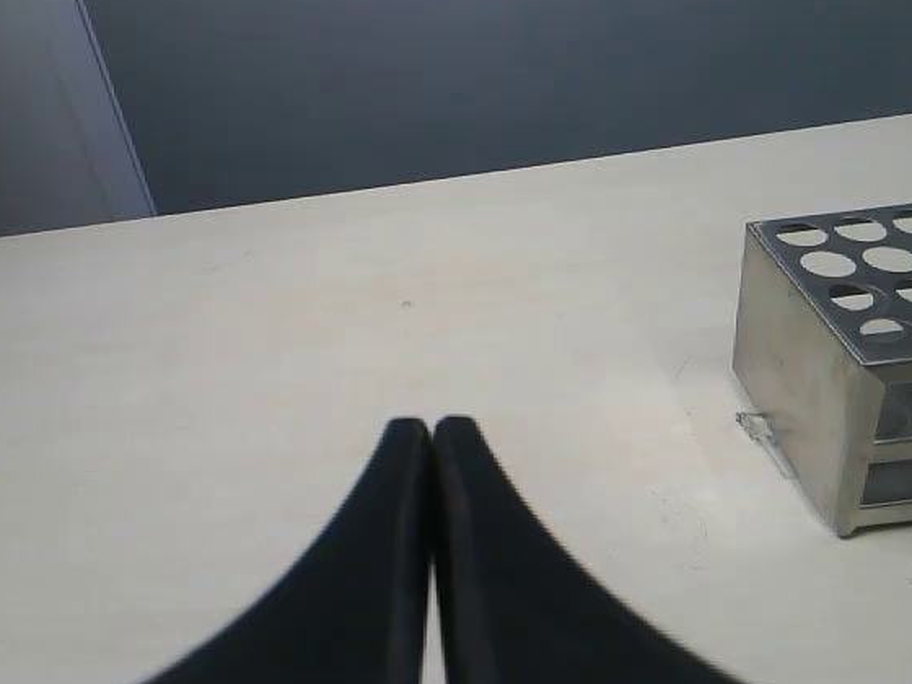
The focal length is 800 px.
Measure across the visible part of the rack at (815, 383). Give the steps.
Physical size ≈ 15.6 cm
Edge pixels: (838, 212), (838, 534)
Apparent size = 534 − 212 = 322 px
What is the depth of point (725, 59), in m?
1.001
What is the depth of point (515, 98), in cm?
101.8
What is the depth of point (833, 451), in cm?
32.7
